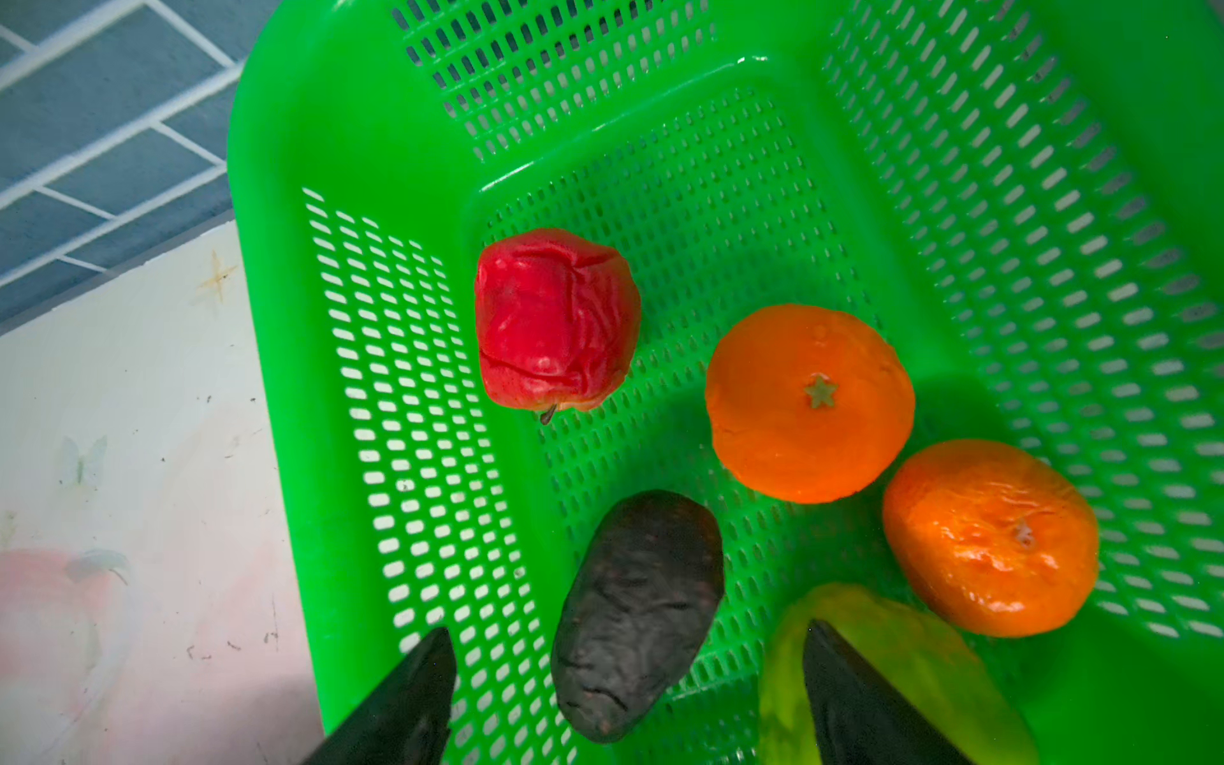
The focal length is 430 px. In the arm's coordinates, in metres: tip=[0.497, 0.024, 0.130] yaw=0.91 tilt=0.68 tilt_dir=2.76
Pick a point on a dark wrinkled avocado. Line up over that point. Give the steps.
Dark wrinkled avocado: at (636, 609)
Where the gripper would land: (646, 595)
Offset right in the image ~ -0.003 m
Offset up in the image ~ -0.005 m
Image right, in the arm's axes = (cos(yaw), sin(yaw)) = (cos(0.91), sin(0.91)) = (0.614, 0.790)
Image up, in the arm's axes = (-sin(yaw), cos(yaw)) = (-0.790, 0.614)
Move = offset right * image right + offset up * image up = -0.003 * (0.614, 0.790) + (-0.005) * (-0.790, 0.614) = (0.002, -0.005) m
Target = tip + move = (0.497, 0.024) + (0.002, -0.005) = (0.499, 0.019) m
Length of the move = sqrt(0.002**2 + (-0.005)**2) = 0.005 m
Lined up to begin with (within 0.02 m)? 0.005 < 0.02, so yes
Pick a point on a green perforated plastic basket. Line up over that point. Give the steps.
Green perforated plastic basket: at (278, 317)
Where the gripper would land: (646, 595)
Offset right in the image ~ -0.117 m
Offset up in the image ~ 0.082 m
Image right, in the arm's axes = (cos(yaw), sin(yaw)) = (cos(0.91), sin(0.91)) = (0.614, 0.790)
Image up, in the arm's axes = (-sin(yaw), cos(yaw)) = (-0.790, 0.614)
Move = offset right * image right + offset up * image up = -0.117 * (0.614, 0.790) + 0.082 * (-0.790, 0.614) = (-0.137, -0.042) m
Target = tip + move = (0.497, 0.024) + (-0.137, -0.042) = (0.360, -0.018) m
Length of the move = sqrt((-0.137)**2 + (-0.042)**2) = 0.143 m
Lined up to begin with (within 0.02 m)? 0.143 >= 0.02, so no
